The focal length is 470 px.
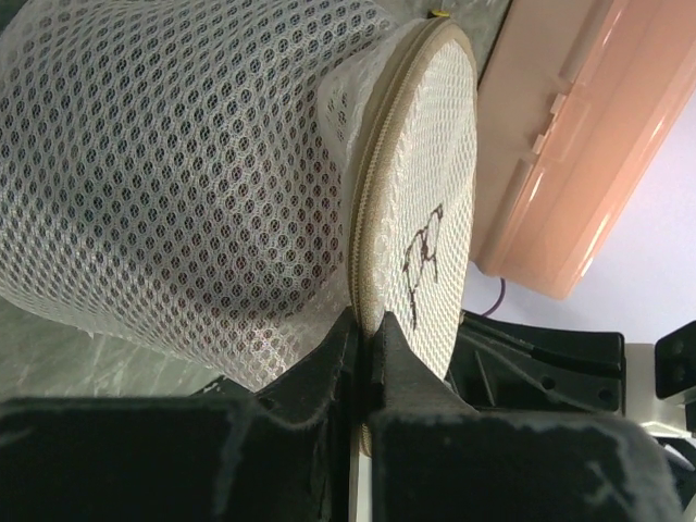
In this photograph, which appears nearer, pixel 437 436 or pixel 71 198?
pixel 437 436

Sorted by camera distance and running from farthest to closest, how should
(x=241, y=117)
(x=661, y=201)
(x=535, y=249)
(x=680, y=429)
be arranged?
(x=661, y=201), (x=535, y=249), (x=680, y=429), (x=241, y=117)

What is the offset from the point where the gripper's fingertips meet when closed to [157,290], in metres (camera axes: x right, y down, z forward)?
(-0.067, -0.009, 0.004)

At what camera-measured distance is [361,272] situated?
0.123m

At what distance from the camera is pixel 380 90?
122 millimetres

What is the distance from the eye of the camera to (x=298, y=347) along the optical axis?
146 millimetres

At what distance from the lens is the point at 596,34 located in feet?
1.483

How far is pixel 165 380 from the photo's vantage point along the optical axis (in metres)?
0.326

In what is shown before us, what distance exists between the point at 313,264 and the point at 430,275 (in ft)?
0.192

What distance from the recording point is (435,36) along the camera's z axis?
0.132 metres

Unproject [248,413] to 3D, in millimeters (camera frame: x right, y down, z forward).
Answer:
(-8, 12, 37)

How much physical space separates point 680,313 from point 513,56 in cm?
47.3

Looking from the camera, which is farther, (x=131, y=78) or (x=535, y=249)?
(x=535, y=249)

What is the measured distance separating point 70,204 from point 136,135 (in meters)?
0.031

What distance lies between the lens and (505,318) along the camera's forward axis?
0.822 metres

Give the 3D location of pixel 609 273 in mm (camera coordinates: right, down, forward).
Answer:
(413, 20, 704)

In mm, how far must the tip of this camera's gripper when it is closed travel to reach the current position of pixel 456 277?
79

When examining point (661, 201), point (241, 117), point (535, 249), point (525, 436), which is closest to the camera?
point (525, 436)

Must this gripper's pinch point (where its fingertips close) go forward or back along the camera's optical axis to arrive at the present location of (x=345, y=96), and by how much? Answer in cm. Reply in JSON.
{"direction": "back", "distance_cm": 2.3}

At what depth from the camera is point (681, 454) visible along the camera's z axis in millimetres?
294

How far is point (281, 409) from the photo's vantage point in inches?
2.91

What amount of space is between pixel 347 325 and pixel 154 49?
3.85 inches

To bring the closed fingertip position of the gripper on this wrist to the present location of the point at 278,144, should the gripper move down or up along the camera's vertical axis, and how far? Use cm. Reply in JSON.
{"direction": "up", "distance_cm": 5.1}

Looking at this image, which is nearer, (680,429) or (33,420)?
(33,420)

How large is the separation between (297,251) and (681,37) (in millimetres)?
485

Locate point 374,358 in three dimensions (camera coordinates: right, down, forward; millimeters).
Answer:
(6, 21, 103)

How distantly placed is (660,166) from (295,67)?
0.675m
